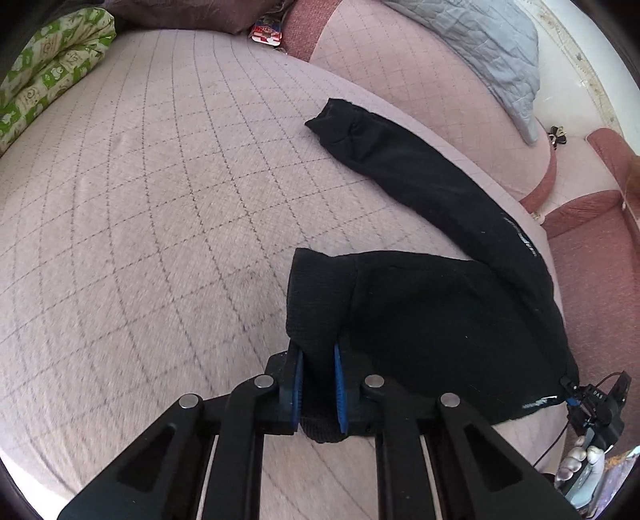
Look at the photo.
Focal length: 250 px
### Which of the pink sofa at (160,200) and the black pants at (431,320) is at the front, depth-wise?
the pink sofa

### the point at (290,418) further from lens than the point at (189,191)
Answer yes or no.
no

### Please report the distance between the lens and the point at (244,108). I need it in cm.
21.7 centimetres

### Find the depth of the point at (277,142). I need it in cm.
21.2 centimetres

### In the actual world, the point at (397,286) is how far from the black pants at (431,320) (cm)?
4.7 centimetres

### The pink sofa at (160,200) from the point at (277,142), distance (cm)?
12.2 centimetres

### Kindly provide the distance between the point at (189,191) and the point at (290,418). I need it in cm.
16.6 centimetres

